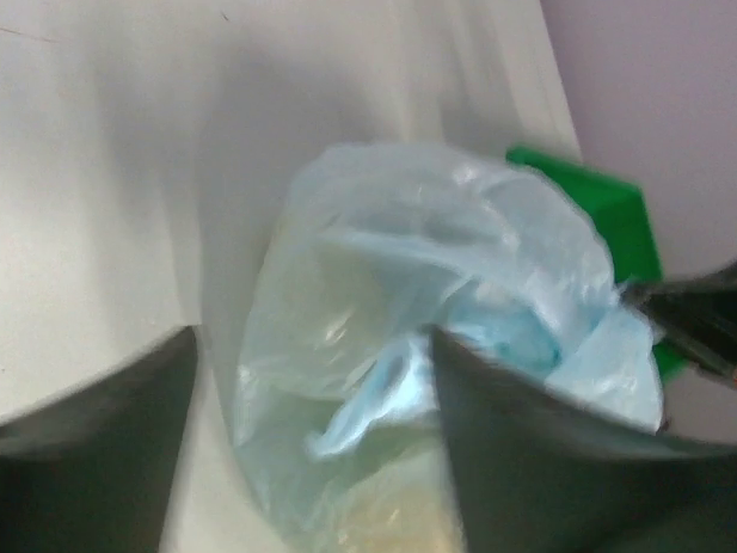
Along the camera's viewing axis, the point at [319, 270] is 8.8 inches out.
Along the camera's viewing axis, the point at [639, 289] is 14.6 inches out.
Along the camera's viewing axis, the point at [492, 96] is 23.1 inches out.
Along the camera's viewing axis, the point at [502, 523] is 3.9 inches out.
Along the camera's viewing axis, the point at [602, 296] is 9.6 inches out.
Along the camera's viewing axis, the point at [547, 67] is 29.4 inches out.
